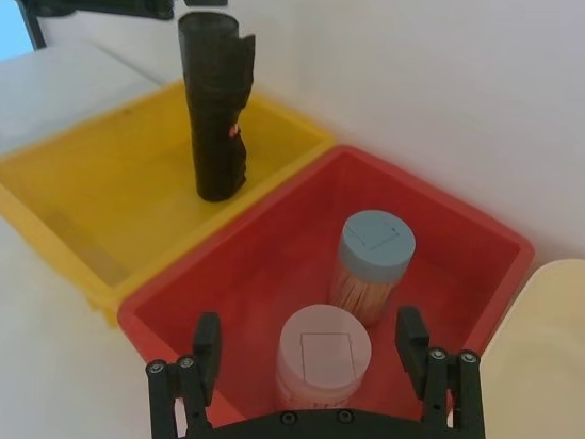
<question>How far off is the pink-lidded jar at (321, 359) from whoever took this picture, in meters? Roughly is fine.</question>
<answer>0.22 m.</answer>
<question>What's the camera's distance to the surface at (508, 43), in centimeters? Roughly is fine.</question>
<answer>29 cm.</answer>
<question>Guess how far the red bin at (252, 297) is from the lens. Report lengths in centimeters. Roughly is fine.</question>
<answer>35 cm.</answer>
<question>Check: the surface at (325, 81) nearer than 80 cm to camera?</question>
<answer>Yes.</answer>
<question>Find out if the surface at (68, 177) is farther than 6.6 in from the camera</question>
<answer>Yes.</answer>
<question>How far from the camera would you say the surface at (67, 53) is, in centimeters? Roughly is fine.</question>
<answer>61 cm.</answer>
